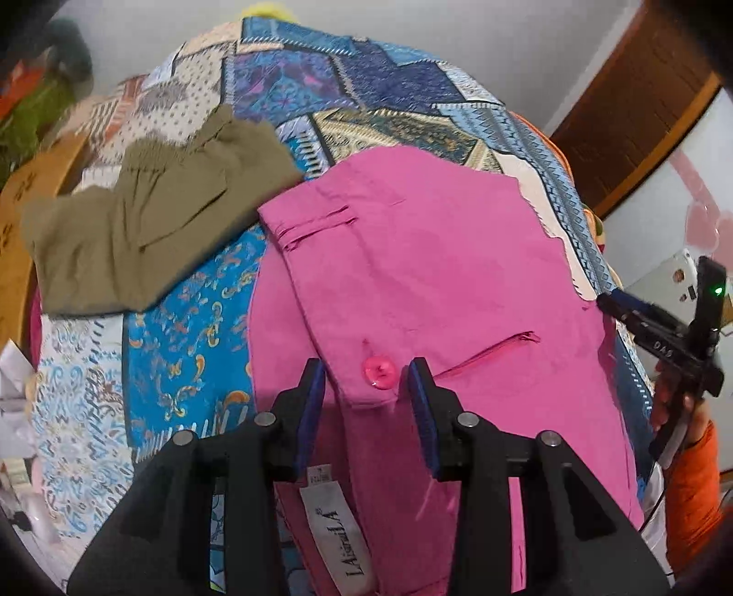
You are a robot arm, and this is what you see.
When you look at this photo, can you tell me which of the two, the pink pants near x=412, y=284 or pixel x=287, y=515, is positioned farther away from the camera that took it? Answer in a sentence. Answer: As for the pink pants near x=412, y=284 and pixel x=287, y=515, the farther away is the pink pants near x=412, y=284.
